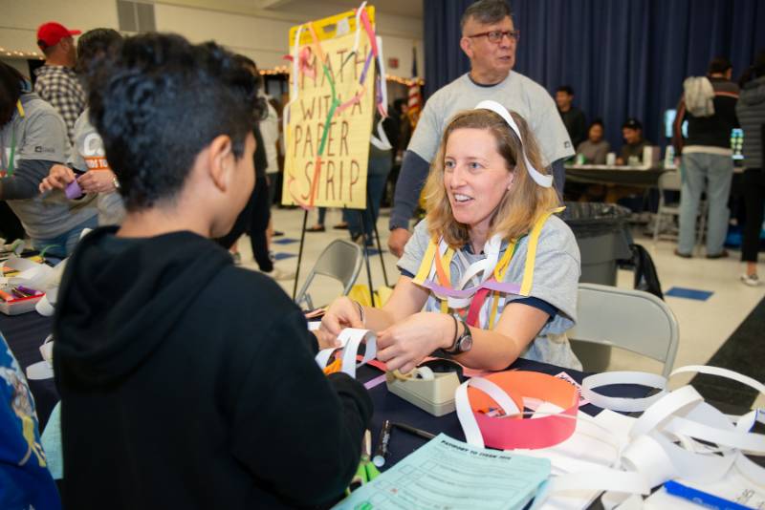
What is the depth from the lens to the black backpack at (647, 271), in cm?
256.8
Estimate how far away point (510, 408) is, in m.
0.940
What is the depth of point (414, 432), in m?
0.983
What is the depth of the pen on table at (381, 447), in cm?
93.9
